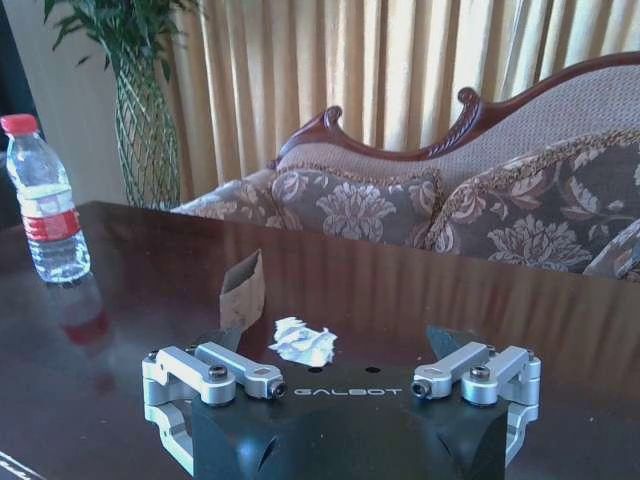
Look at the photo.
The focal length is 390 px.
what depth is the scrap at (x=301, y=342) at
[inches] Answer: 13.8
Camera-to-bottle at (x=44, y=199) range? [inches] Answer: 18.2
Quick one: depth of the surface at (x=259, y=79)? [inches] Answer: 93.5
